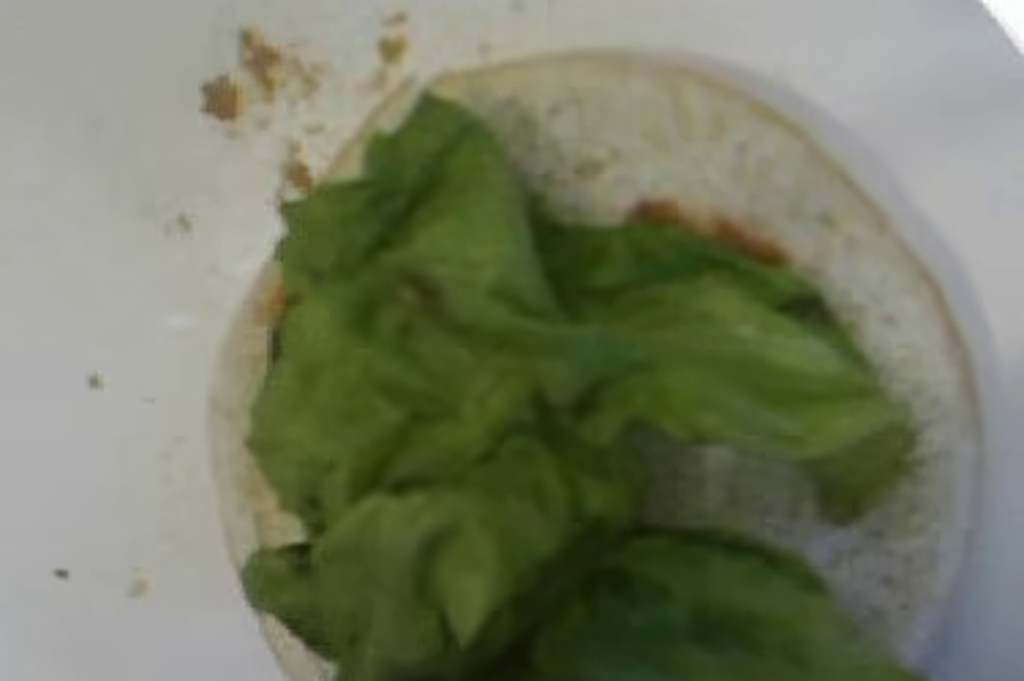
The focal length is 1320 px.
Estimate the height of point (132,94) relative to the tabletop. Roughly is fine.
0 cm
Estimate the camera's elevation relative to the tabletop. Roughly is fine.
16 cm
